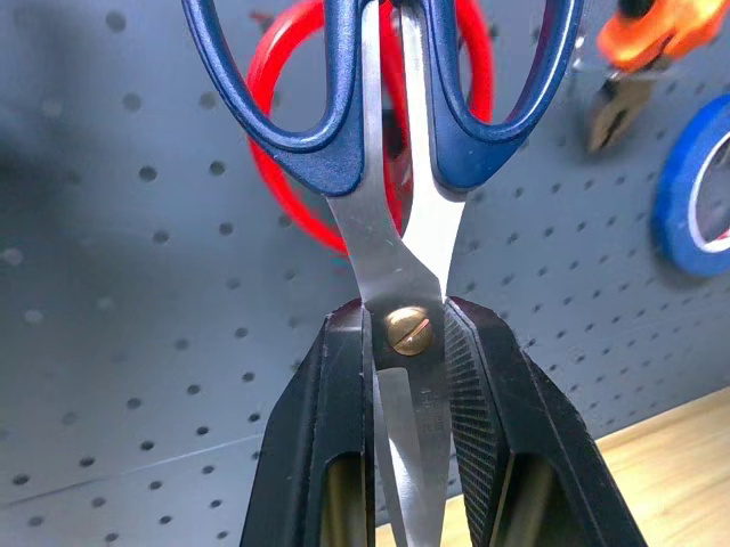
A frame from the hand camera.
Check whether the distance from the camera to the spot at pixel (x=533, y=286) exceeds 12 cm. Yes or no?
yes
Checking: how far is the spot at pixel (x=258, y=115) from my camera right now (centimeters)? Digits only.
8.3
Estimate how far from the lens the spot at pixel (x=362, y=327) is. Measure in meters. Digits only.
0.084
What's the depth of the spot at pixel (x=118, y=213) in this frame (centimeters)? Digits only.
17.6
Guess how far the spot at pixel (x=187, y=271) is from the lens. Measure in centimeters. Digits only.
19.4
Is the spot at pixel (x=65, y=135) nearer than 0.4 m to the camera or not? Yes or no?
yes
